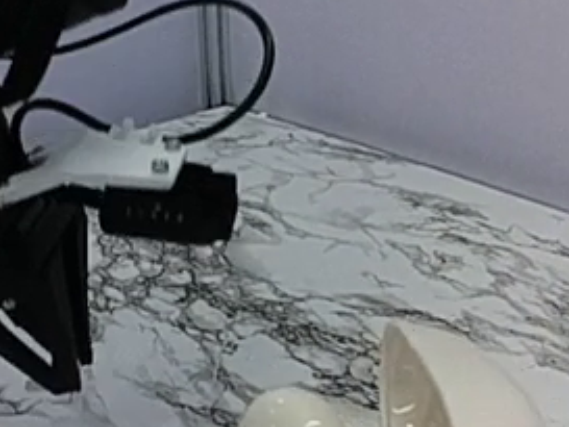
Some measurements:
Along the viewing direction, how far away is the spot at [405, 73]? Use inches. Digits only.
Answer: 30
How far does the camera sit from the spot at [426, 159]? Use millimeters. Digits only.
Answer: 773
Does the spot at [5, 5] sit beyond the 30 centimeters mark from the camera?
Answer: no
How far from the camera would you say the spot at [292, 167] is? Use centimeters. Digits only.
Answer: 73
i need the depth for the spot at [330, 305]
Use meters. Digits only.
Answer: 0.49
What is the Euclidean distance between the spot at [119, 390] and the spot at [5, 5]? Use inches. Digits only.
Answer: 10
